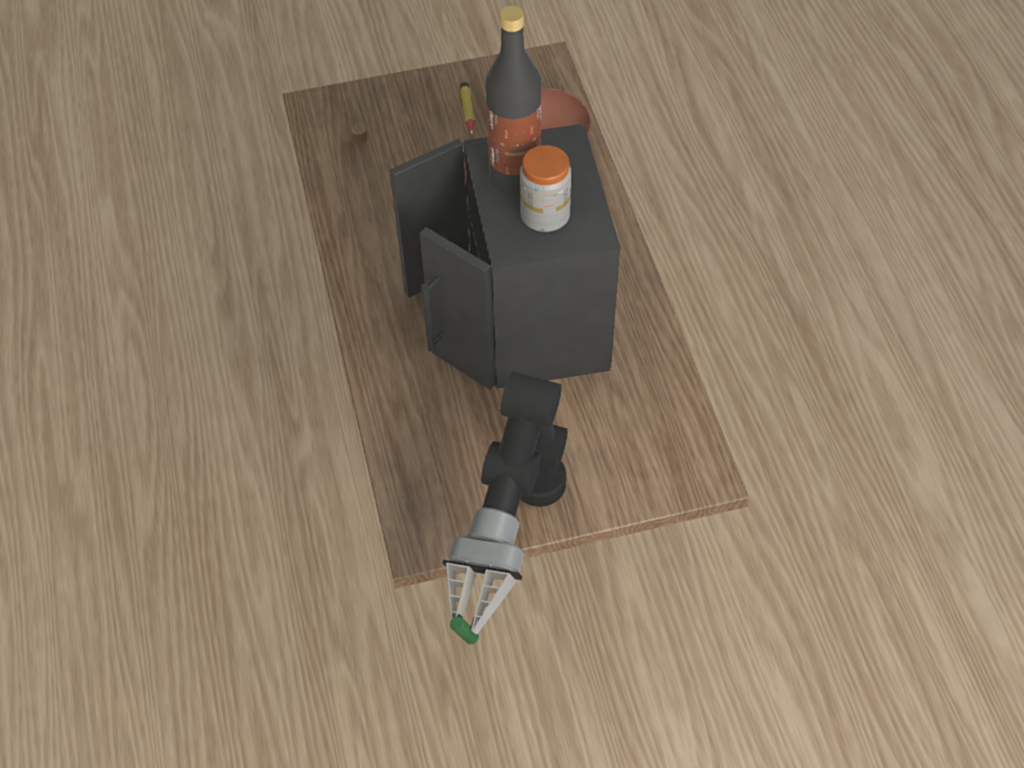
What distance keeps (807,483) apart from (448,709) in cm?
88.9

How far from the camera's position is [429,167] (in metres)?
2.118

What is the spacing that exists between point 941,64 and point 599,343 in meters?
1.963

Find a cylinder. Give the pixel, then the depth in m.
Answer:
(463,630), 1.819 m

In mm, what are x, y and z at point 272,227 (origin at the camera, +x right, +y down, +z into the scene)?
(-574, -375, 3404)

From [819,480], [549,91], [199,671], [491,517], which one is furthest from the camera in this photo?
[819,480]

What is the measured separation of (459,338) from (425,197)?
0.725ft

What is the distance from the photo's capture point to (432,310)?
216.0cm

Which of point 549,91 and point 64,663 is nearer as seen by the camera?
point 549,91

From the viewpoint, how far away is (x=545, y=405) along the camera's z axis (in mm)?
1839

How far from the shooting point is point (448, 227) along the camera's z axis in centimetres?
224.8

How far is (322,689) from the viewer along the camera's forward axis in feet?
8.955

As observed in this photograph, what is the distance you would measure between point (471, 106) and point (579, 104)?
0.197 metres

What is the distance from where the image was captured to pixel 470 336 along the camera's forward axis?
2.139m

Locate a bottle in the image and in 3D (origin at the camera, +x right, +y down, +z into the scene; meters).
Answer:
(511, 105), at (-0.001, -0.376, 1.918)

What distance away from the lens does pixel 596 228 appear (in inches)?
79.60

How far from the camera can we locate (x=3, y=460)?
3.037m

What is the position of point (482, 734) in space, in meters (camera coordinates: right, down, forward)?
(-0.056, 0.660, 2.673)

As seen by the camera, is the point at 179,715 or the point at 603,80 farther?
the point at 603,80
